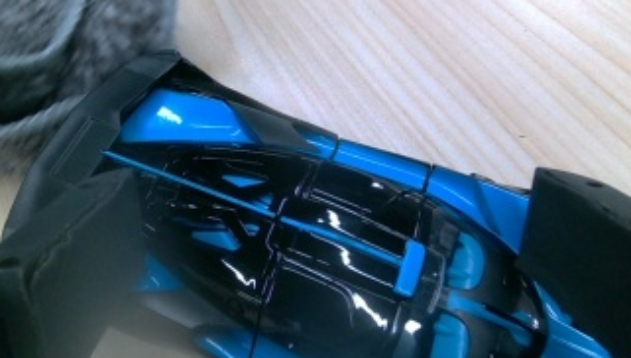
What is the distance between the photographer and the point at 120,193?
0.072 m

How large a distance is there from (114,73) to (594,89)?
15.3cm

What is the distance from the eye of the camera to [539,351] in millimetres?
90

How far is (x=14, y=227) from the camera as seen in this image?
0.267 ft

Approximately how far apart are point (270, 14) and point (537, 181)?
117mm

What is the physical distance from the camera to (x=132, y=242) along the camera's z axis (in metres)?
0.077

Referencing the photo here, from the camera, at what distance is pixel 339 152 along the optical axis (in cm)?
10.6

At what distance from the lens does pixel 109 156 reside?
0.317ft

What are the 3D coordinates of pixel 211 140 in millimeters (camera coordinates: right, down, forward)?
(-26, -10, 105)

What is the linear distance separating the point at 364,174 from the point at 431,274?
0.026 metres

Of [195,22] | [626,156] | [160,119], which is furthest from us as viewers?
[195,22]

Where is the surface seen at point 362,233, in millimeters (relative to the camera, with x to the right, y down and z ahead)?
(10, 11, 90)

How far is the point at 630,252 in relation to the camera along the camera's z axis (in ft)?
0.229

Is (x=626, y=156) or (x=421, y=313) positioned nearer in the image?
(x=421, y=313)

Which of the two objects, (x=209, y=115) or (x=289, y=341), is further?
(x=209, y=115)

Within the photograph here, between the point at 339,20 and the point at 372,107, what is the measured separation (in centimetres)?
4.1

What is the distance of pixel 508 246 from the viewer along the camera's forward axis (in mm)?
96

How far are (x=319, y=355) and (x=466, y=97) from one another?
10.1 cm

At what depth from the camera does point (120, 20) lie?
0.348ft

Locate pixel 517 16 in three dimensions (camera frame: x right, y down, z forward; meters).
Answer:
(0.076, -0.062, 0.163)

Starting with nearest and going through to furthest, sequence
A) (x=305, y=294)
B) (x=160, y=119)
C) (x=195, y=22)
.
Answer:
(x=305, y=294) < (x=160, y=119) < (x=195, y=22)

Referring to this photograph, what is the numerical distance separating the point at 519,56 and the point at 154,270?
0.141 metres

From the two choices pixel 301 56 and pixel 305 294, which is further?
pixel 301 56
